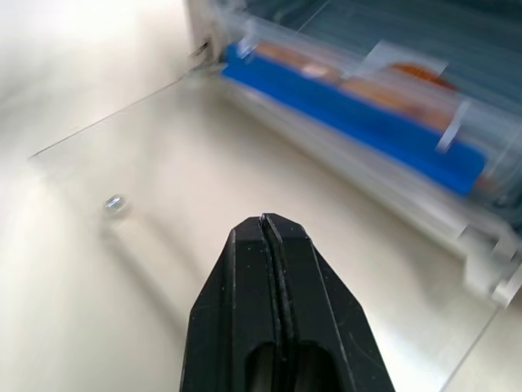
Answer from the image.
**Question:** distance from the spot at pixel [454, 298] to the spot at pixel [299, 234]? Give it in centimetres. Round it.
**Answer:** Somewhere around 15 cm.

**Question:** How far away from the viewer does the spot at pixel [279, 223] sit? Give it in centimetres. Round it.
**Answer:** Around 8 cm.

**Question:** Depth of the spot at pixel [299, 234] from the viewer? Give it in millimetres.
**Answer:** Maybe 77 mm.

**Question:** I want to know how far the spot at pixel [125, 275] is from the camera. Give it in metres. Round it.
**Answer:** Its depth is about 0.20 m.

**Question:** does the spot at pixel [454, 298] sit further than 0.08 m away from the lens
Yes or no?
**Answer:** yes

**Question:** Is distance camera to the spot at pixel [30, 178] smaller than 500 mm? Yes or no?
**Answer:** yes

